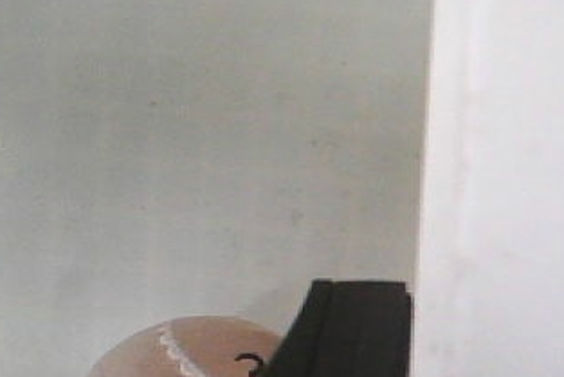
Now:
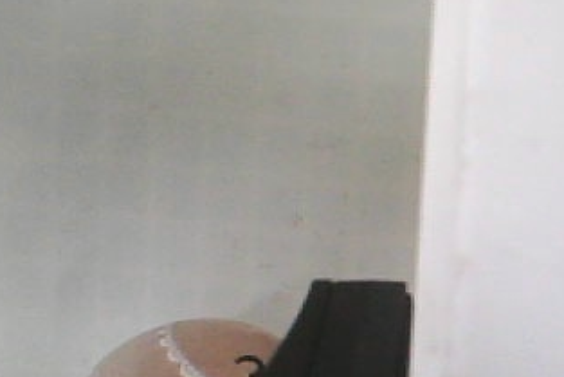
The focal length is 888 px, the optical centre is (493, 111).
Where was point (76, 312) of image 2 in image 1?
[79, 313]
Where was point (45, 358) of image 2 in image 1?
[49, 358]
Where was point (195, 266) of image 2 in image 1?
[198, 266]
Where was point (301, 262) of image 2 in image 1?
[301, 261]
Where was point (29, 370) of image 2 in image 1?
[33, 371]
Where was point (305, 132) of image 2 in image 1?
[307, 133]
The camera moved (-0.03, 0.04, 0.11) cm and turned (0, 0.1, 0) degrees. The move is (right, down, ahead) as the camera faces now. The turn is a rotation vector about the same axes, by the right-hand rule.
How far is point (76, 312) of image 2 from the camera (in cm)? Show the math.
Same point in image 1: (79, 313)
Lens distortion: small
Without the rotation = (79, 313) rotated by (0, -0.1, 0) degrees = (77, 313)
Shift in x = 77 - 76 = 1 px, too small to triangulate
Depth ≈ 30.6 cm
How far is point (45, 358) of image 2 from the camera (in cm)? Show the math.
Same point in image 1: (49, 358)
Lens distortion: small
Without the rotation = (49, 358) rotated by (0, -0.1, 0) degrees = (47, 358)
Shift in x = 47 - 45 = 2 px, too small to triangulate
Depth ≈ 30.6 cm
